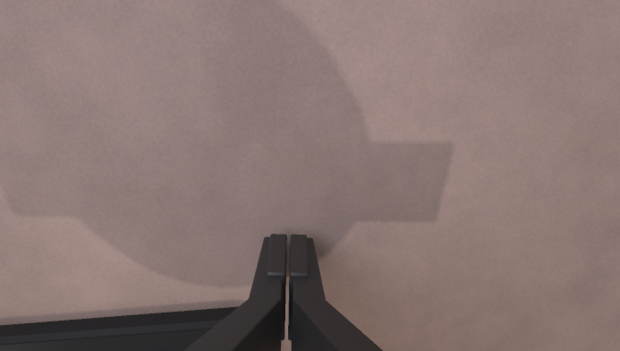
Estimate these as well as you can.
The distance between the camera and the surface at (x=468, y=133) comes out to 4.2 inches.
The distance between the camera and the surface at (x=325, y=169) comes out to 4.3 inches.
The distance between the camera and the surface at (x=72, y=220) comes out to 4.5 inches.
